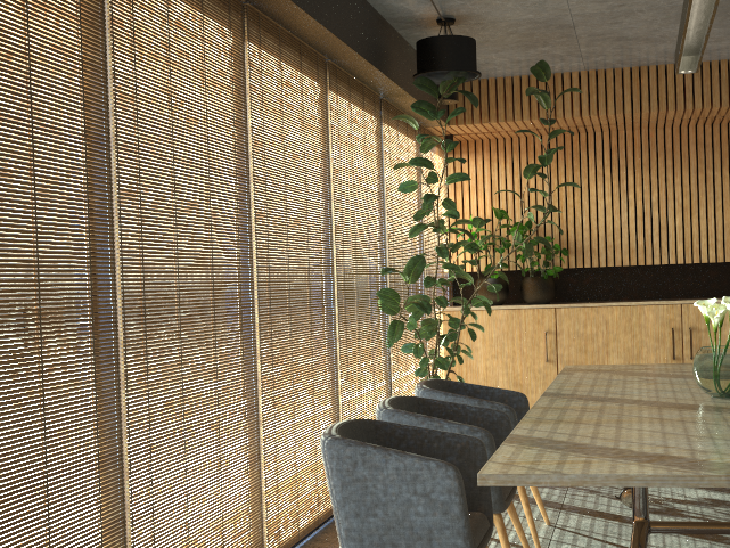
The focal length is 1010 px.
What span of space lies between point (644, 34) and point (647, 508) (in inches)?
215

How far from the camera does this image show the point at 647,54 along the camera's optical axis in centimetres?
889

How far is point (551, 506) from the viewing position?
6702 mm

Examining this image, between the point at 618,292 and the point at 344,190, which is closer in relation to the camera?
the point at 344,190

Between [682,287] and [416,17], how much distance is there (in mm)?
4741

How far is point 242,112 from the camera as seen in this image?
5.40 metres

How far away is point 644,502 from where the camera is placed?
3674mm

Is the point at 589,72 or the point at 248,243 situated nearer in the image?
the point at 248,243

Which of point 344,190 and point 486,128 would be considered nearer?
point 344,190

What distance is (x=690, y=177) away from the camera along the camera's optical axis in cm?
1036

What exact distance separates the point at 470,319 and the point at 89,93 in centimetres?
688

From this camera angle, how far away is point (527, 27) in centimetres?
787

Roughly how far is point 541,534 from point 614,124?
17.6 feet

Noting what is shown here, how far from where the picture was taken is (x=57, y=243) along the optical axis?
3652 millimetres

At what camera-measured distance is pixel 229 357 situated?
5084 mm

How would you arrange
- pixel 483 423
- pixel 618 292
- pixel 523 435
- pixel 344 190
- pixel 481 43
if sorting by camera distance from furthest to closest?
pixel 618 292 > pixel 481 43 > pixel 344 190 > pixel 483 423 > pixel 523 435

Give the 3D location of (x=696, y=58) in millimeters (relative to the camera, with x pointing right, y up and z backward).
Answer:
(2092, 1359, -6301)

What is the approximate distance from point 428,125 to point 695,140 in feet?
9.32

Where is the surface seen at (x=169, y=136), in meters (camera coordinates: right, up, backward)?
(-0.86, 0.61, -4.54)

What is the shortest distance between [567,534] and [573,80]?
16.5 ft

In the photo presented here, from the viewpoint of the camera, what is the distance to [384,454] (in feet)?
13.0

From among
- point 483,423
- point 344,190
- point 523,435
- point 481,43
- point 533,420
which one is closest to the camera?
point 523,435

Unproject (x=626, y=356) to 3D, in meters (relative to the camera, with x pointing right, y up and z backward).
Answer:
(2.61, -0.82, -9.93)
